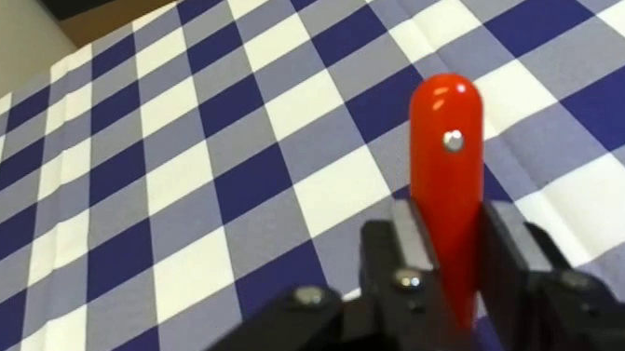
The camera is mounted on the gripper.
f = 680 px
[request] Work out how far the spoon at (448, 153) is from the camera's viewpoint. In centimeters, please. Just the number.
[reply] 16.1
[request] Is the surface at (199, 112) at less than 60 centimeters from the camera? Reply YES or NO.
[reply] YES
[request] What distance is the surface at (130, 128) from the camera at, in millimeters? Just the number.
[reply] 479
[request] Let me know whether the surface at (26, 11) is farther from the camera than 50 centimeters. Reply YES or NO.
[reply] YES
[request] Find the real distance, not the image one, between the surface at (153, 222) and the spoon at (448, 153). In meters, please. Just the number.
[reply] 0.265
